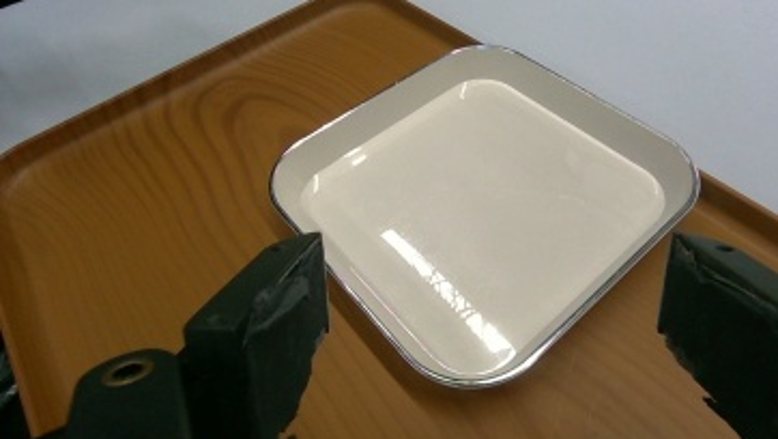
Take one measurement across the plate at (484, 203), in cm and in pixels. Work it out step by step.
Real span: about 15.0 cm
Edge pixels: (361, 304), (582, 89)
Apparent span = sqrt((582 - 361)^2 + (304 - 89)^2) = 308 px
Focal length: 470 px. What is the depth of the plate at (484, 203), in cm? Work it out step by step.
Distance = focal length * real span / apparent span = 470 * 15.0 / 308 = 22.9 cm
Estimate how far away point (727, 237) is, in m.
0.198
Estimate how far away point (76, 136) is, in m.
0.267
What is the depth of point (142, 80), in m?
0.304
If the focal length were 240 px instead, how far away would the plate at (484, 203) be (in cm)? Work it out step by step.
Distance = focal length * real span / apparent span = 240 * 15.0 / 308 = 11.7 cm
